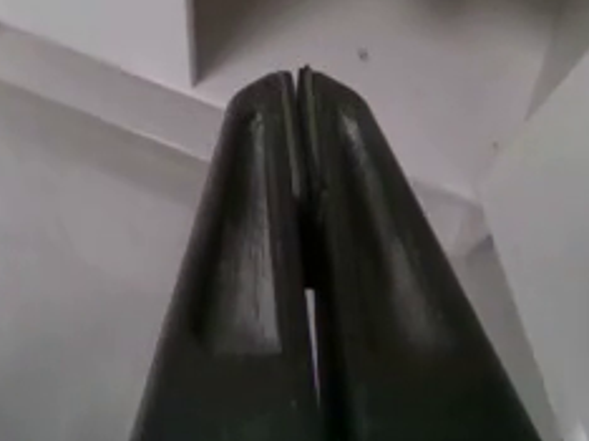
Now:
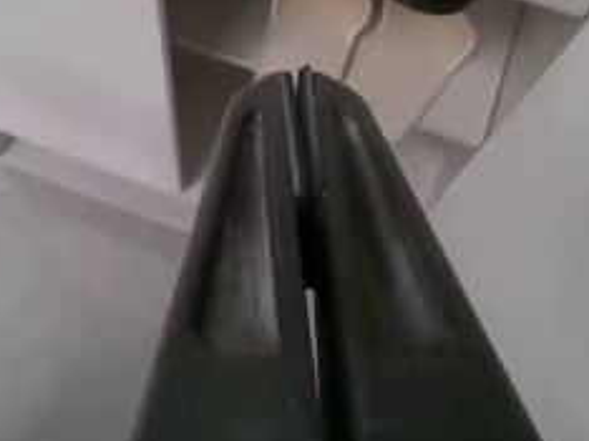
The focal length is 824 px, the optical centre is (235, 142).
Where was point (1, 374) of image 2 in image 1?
out of view
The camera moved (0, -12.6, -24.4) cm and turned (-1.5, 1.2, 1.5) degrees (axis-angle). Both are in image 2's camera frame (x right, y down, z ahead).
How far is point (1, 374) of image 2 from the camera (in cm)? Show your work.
In image 1: out of view, so can't triangulate
Estimated depth ≈ 103.3 cm
